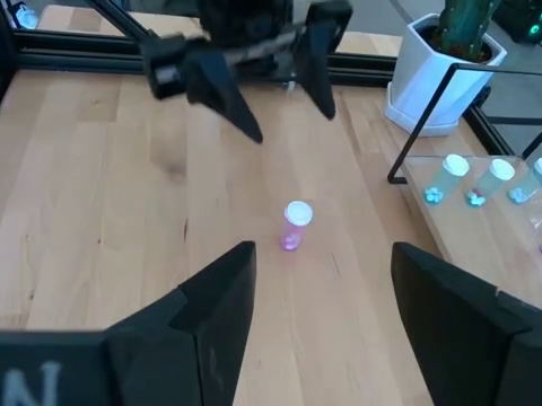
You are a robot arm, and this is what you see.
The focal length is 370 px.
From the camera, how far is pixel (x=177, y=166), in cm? 46.9 centimeters
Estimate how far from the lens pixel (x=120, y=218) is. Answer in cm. 41.1 centimeters
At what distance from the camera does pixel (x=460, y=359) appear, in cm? 7.0 centimeters
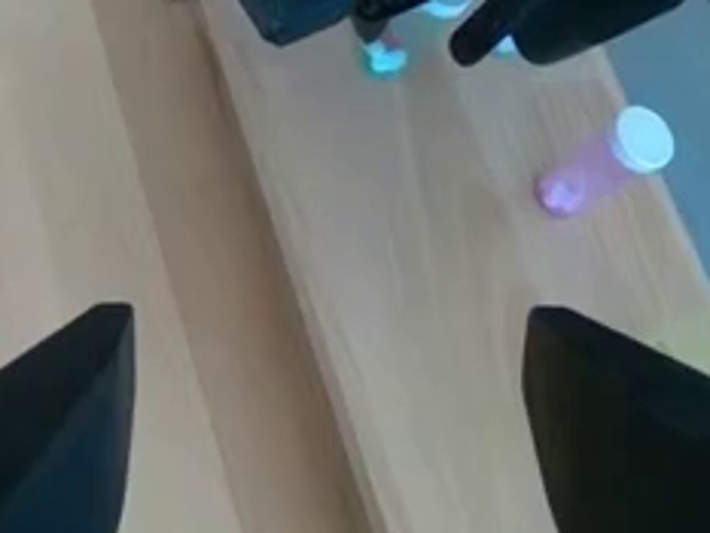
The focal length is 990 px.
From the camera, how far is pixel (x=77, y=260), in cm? 40.1 centimeters
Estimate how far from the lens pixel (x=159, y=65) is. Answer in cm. 44.8 centimeters
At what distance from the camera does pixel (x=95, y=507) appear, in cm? 9.0 centimeters
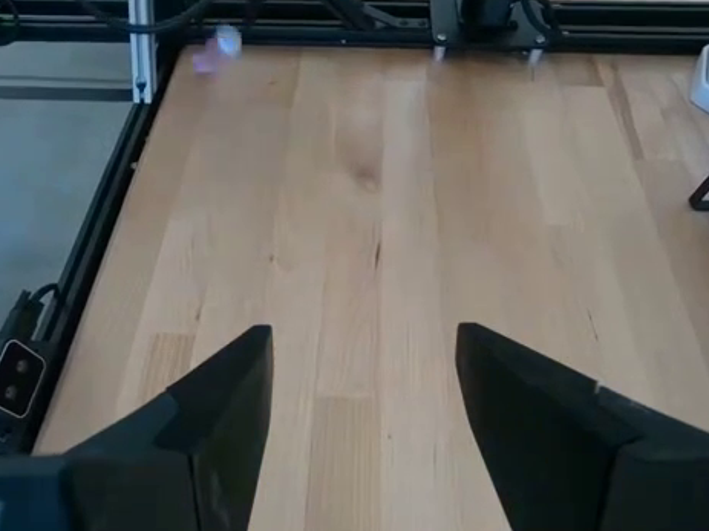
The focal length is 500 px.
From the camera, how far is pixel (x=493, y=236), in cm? 43.2 centimeters
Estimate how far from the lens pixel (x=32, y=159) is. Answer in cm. 161.0 centimeters
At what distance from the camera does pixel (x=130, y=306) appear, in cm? 38.9 centimeters
